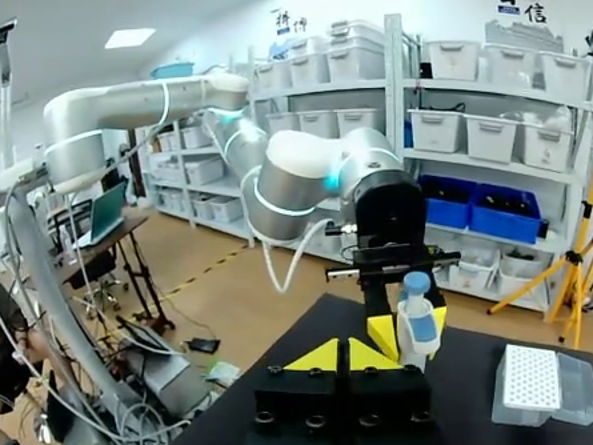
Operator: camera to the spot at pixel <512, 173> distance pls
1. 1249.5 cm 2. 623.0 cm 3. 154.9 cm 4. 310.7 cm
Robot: 3
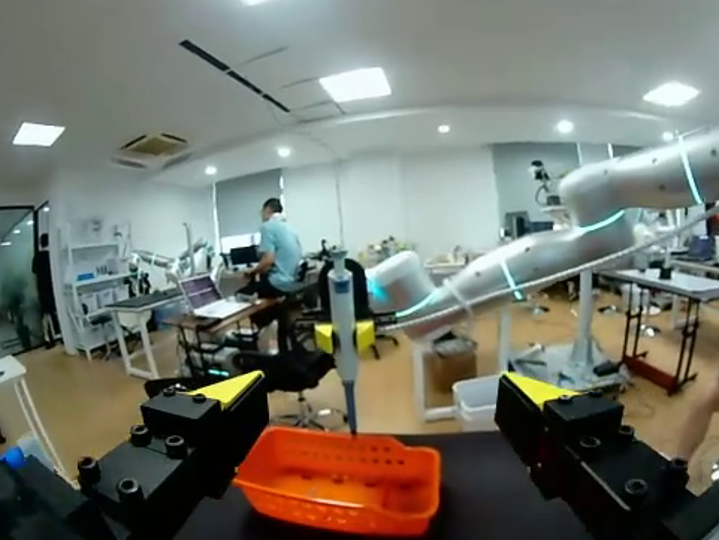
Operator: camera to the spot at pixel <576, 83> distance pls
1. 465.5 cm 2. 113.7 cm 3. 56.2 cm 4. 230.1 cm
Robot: 4
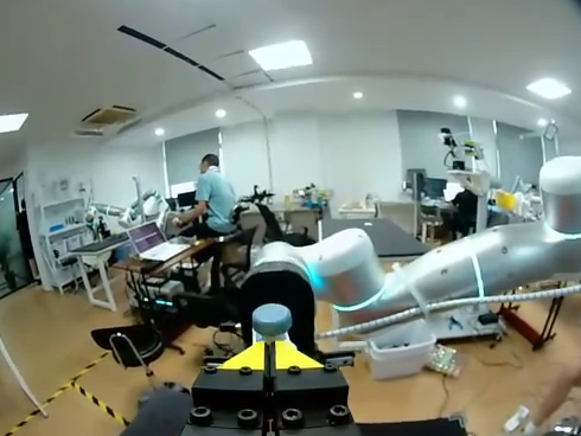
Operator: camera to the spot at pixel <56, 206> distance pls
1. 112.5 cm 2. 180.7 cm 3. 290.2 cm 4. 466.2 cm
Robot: 3
